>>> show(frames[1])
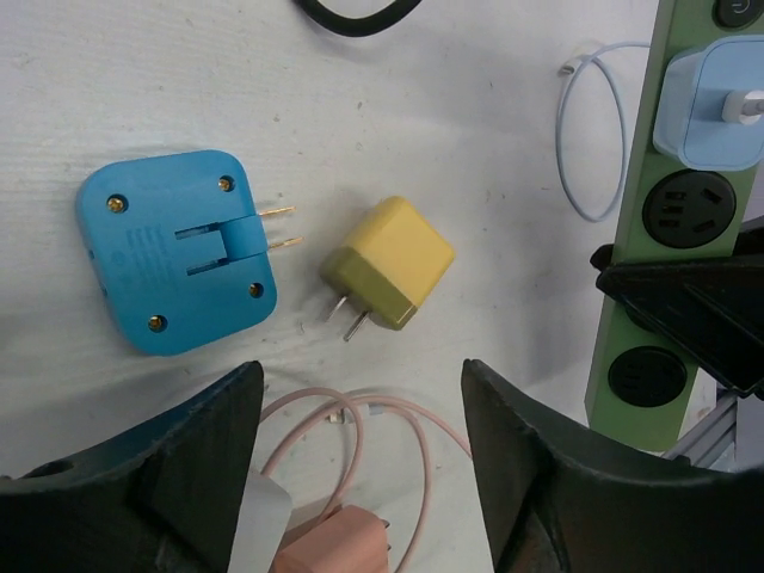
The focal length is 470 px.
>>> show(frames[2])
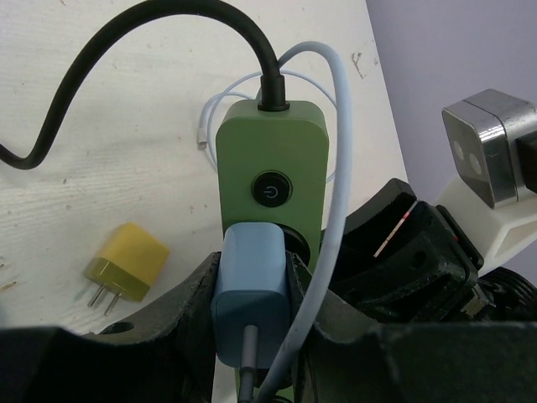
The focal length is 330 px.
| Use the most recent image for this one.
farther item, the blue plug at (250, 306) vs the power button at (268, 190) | The power button |
